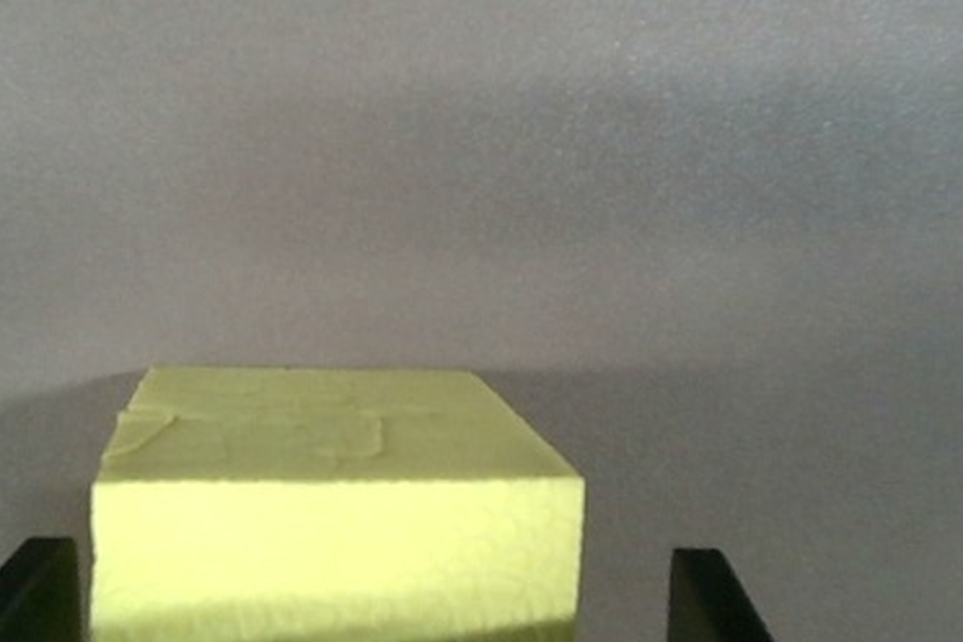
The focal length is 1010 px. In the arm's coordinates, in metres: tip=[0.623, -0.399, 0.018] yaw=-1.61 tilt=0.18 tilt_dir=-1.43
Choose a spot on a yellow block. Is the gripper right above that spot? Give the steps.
Yellow block: pixel (337, 599)
Spot straight below the gripper: (374, 597)
Gap right in the image ~ -0.009 m
Gap up in the image ~ 0.018 m
Image right, in the arm's axes = (cos(yaw), sin(yaw)) = (cos(-1.61), sin(-1.61)) = (-0.039, -0.999)
Image up, in the arm's axes = (-sin(yaw), cos(yaw)) = (0.999, -0.039)
Move = gap right * image right + gap up * image up = -0.009 * (-0.039, -0.999) + 0.018 * (0.999, -0.039) = (0.018, 0.008) m
New position = tip + move = (0.623, -0.399) + (0.018, 0.008) = (0.641, -0.391) m
Length of the move = sqrt(0.018**2 + 0.008**2) = 0.01970 m
Lined up (within 0.02 m)? 0.01970 < 0.02, so yes
